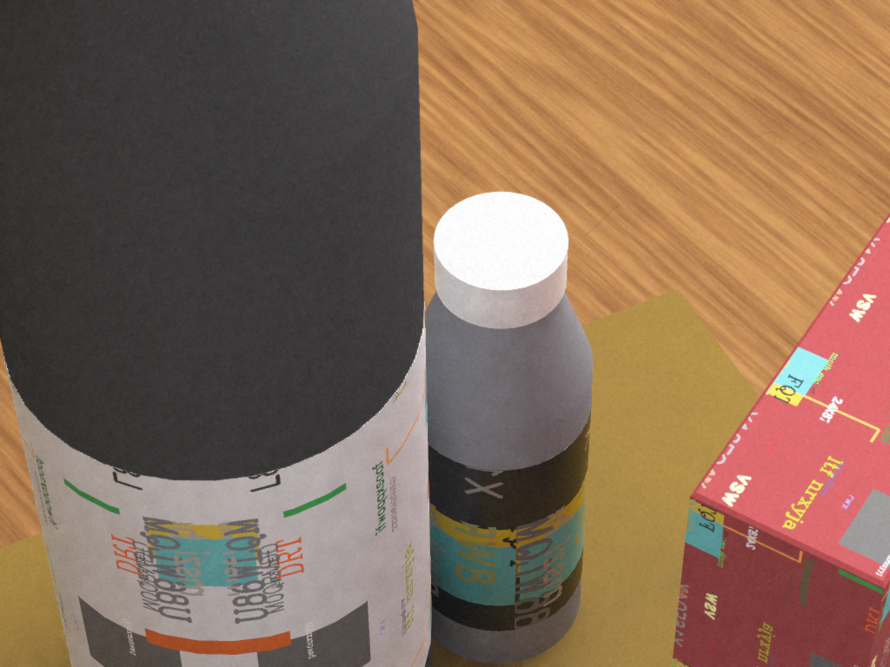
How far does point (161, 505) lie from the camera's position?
0.503m

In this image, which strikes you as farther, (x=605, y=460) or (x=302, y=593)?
(x=605, y=460)

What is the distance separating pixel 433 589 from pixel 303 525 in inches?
5.11

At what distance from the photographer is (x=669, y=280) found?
1549mm

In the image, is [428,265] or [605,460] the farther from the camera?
[428,265]

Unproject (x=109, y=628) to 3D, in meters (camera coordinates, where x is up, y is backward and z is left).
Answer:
(-0.064, -0.548, 0.073)

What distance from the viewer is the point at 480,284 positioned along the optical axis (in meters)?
0.553

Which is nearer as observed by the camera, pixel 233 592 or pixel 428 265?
pixel 233 592

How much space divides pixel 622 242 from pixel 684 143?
98 mm

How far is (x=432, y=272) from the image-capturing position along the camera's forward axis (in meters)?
1.555

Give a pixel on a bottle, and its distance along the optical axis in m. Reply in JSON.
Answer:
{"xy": [505, 431], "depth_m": 0.578}

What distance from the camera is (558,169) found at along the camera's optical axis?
1.612 meters

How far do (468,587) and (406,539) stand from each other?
0.080 m

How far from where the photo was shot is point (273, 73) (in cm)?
43.3

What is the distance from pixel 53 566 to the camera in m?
0.559

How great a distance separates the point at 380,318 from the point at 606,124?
1165 millimetres

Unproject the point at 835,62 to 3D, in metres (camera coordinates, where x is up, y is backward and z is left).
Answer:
(0.181, -1.676, -0.261)

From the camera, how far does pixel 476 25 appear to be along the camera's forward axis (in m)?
1.702
